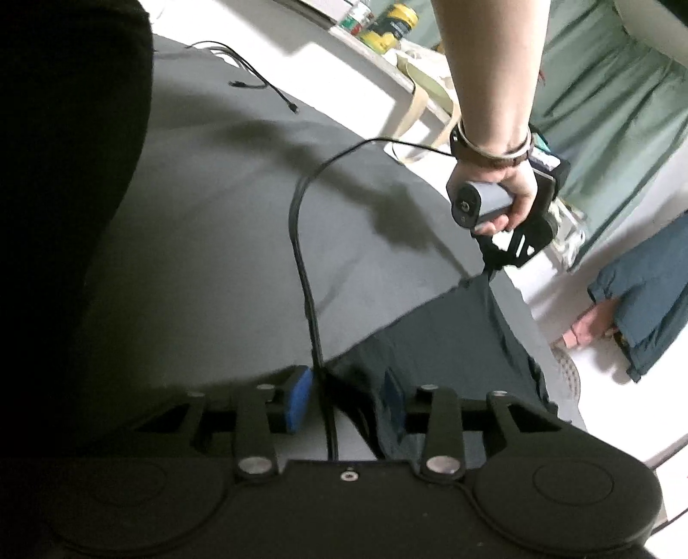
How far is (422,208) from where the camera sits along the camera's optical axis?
0.463 meters

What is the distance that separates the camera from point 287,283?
0.176 m

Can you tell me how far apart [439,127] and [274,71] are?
13.41 inches

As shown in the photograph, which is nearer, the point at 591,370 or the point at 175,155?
the point at 175,155

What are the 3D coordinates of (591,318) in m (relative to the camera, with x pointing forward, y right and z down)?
(1.064, 1.015, 0.091)

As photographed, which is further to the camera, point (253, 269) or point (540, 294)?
point (540, 294)

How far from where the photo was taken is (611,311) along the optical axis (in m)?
0.945

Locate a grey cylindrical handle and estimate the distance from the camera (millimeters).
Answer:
(480,204), 227 millimeters

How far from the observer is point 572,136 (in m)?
1.045

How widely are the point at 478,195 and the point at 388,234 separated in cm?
10.5

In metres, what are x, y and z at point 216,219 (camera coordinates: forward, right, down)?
(0.166, -0.076, -0.044)

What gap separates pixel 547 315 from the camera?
1.393 m

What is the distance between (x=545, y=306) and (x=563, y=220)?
1.742 feet

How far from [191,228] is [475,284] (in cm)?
32.4

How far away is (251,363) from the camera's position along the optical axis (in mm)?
133

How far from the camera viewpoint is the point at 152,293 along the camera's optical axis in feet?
0.384

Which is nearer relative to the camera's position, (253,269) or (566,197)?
(253,269)

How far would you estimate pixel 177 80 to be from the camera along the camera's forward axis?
23.1cm
